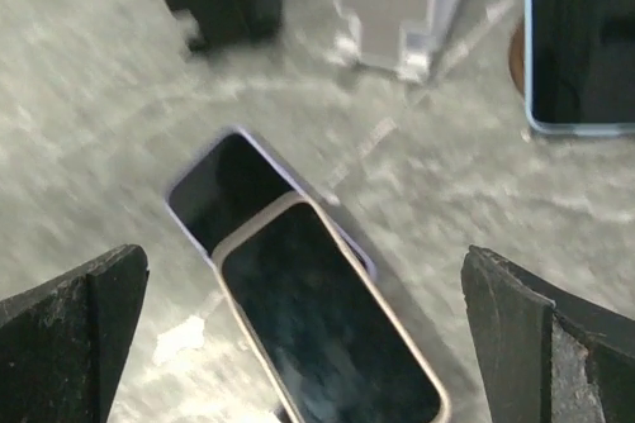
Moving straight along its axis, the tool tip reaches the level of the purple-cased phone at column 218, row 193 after 15 cm.
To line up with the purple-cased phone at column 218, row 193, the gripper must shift left.
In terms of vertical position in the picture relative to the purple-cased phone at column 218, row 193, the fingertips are further down.
